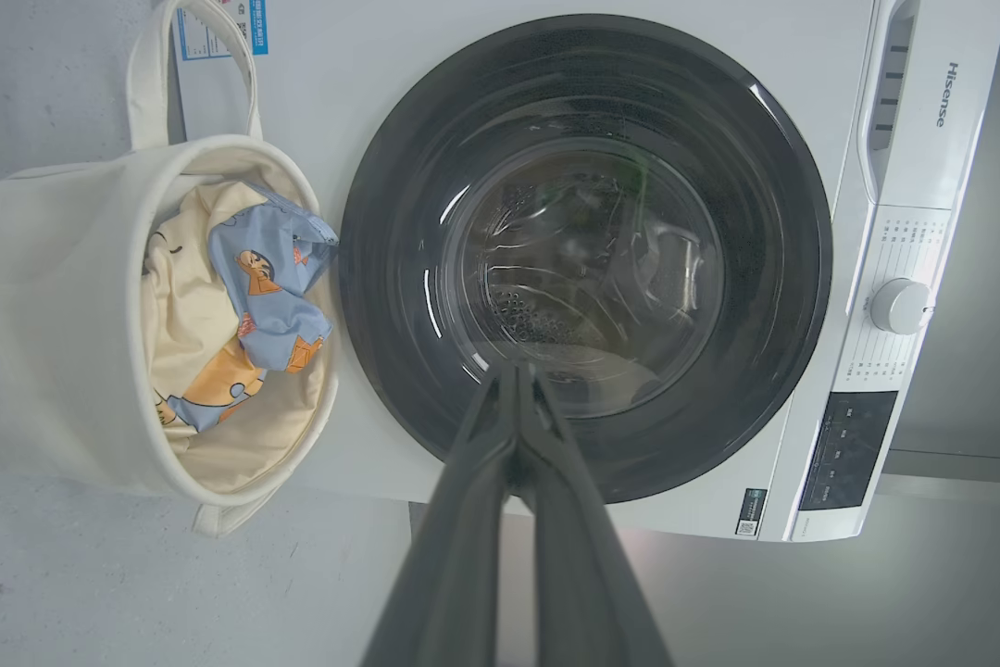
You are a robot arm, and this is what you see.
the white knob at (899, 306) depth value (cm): 45
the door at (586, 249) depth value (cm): 51
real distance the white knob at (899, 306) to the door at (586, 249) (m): 0.32
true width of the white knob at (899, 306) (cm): 5
